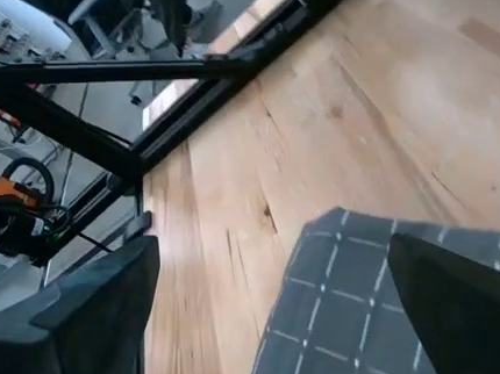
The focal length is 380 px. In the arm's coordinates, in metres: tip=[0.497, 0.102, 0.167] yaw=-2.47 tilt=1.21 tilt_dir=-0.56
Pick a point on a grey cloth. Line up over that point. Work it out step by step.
Grey cloth: at (340, 347)
Going straight down, the gripper lands at: (470, 372)
Error right in the picture ~ -0.054 m
Error up in the picture ~ 0.015 m
Picture right, in the arm's axes = (cos(yaw), sin(yaw)) = (cos(-2.47), sin(-2.47)) = (-0.783, -0.622)
Picture up, in the arm's axes = (-sin(yaw), cos(yaw)) = (0.622, -0.783)
Move = error right * picture right + error up * picture up = -0.054 * (-0.783, -0.622) + 0.015 * (0.622, -0.783) = (0.052, 0.022) m
Target = tip + move = (0.497, 0.102) + (0.052, 0.022) = (0.549, 0.124) m
Length of the move = sqrt(0.052**2 + 0.022**2) = 0.056 m
Lined up before the move (within 0.02 m)? 0.056 >= 0.02, so no
